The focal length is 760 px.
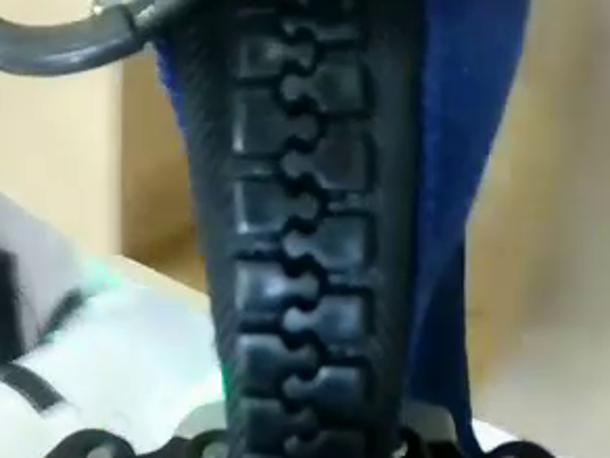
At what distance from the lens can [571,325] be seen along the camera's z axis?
0.342 metres

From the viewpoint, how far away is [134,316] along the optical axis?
1.995 feet

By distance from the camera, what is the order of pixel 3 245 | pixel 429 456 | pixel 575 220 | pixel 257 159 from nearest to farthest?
pixel 257 159
pixel 429 456
pixel 575 220
pixel 3 245

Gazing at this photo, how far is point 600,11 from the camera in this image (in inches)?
11.36

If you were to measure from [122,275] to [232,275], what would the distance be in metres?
0.304

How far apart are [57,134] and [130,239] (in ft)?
0.213

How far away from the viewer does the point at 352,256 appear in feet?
0.242

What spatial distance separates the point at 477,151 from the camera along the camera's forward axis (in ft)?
0.302

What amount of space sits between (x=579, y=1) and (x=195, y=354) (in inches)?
16.87

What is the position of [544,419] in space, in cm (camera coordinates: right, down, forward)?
(12.2, 9.9, 36.5)

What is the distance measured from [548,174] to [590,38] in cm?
6.4

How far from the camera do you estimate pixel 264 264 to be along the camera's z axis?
74mm

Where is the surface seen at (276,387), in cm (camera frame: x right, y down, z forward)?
(-0.3, 1.7, 7.8)

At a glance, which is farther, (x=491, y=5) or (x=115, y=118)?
(x=115, y=118)

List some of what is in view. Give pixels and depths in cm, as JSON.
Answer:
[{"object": "black zip", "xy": [299, 283], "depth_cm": 7.4}]

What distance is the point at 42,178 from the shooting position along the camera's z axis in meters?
0.382

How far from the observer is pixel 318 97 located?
6.9 centimetres

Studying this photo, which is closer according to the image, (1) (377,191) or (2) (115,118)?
(1) (377,191)
